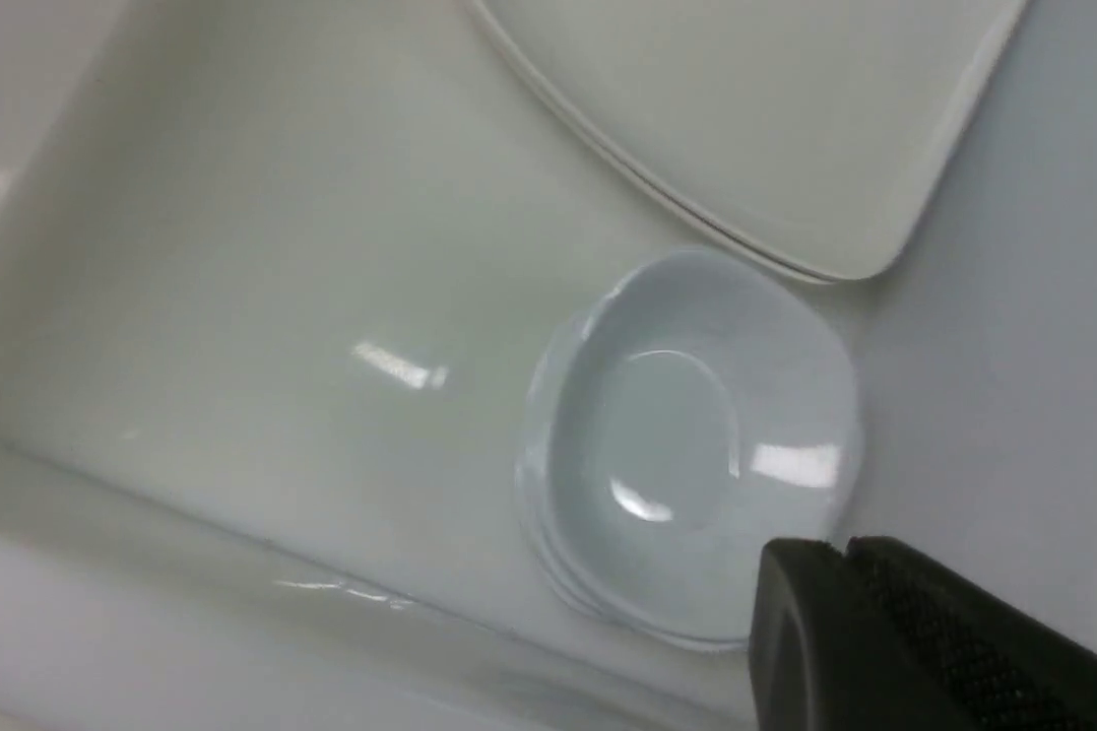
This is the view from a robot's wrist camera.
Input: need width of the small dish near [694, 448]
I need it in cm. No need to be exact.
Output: 13cm.
